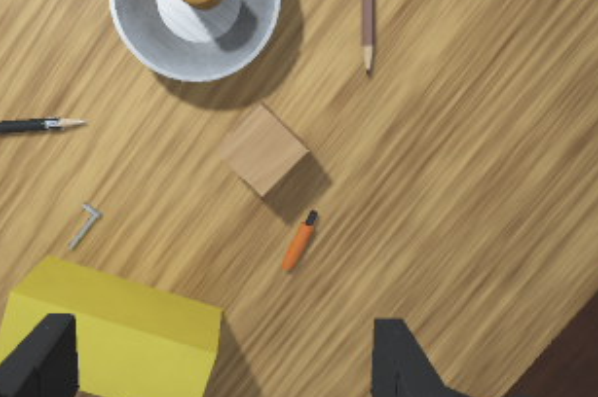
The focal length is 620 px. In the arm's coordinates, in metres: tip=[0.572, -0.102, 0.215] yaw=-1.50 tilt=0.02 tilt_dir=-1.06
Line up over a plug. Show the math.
Plug: pixel (299, 242)
Spot straight below the gripper: (240, 171)
Error right in the image ≈ 0.041 m
Error up in the image ≈ -0.058 m
Image right, in the arm's axes = (cos(yaw), sin(yaw)) = (cos(-1.50), sin(-1.50)) = (0.071, -0.997)
Image up, in the arm's axes = (-sin(yaw), cos(yaw)) = (0.997, 0.071)
Move = error right × image right + error up × image up = 0.041 × (0.071, -0.997) + (-0.058) × (0.997, 0.071) = (-0.055, -0.045) m
Target = tip + move = (0.572, -0.102) + (-0.055, -0.045) = (0.517, -0.147) m
Distance to move = √((-0.055)² + (-0.045)²) = 0.071 m
Lined up before moving (within 0.02 m)? 0.071 ≥ 0.02, so no
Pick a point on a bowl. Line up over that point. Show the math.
Bowl: pixel (180, 26)
Spot straight below the gripper: (240, 171)
Error right in the image ≈ -0.042 m
Error up in the image ≈ 0.092 m
Image right, in the arm's axes = (cos(yaw), sin(yaw)) = (cos(-1.50), sin(-1.50)) = (0.071, -0.997)
Image up, in the arm's axes = (-sin(yaw), cos(yaw)) = (0.997, 0.071)
Move = error right × image right + error up × image up = -0.042 × (0.071, -0.997) + 0.092 × (0.997, 0.071) = (0.089, 0.048) m
Target = tip + move = (0.572, -0.102) + (0.089, 0.048) = (0.661, -0.054) m
Distance to move = √(0.089² + 0.048²) = 0.101 m
Lined up before moving (within 0.02 m)? 0.101 ≥ 0.02, so no
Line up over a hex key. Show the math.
Hex key: pixel (86, 226)
Spot straight below the gripper: (240, 171)
Error right in the image ≈ -0.112 m
Error up in the image ≈ -0.048 m
Image right, in the arm's axes = (cos(yaw), sin(yaw)) = (cos(-1.50), sin(-1.50)) = (0.071, -0.997)
Image up, in the arm's axes = (-sin(yaw), cos(yaw)) = (0.997, 0.071)
Move = error right × image right + error up × image up = -0.112 × (0.071, -0.997) + (-0.048) × (0.997, 0.071) = (-0.056, 0.108) m
Target = tip + move = (0.572, -0.102) + (-0.056, 0.108) = (0.516, 0.006) m
Distance to move = √((-0.056)² + 0.108²) = 0.122 m
Lined up before moving (within 0.02 m)? 0.122 ≥ 0.02, so no
